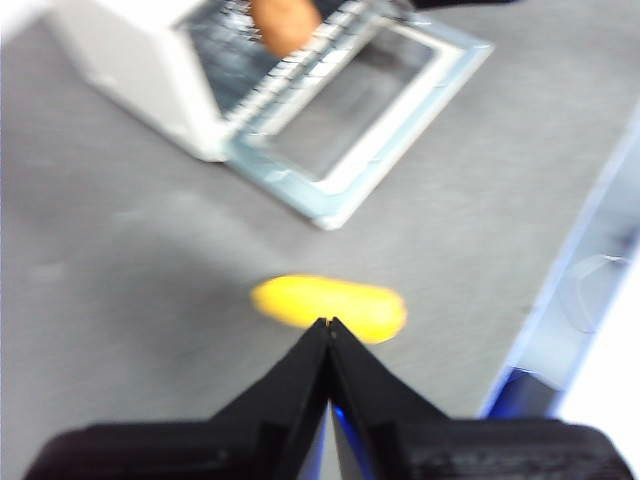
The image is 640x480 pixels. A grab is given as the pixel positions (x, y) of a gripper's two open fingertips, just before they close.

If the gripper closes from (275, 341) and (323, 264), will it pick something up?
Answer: Yes

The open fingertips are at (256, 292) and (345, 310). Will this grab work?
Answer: No

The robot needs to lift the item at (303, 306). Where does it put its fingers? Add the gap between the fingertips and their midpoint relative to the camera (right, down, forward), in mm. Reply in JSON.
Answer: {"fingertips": [[320, 336], [336, 276]], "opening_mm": 61, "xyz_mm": [1, 62, 434]}

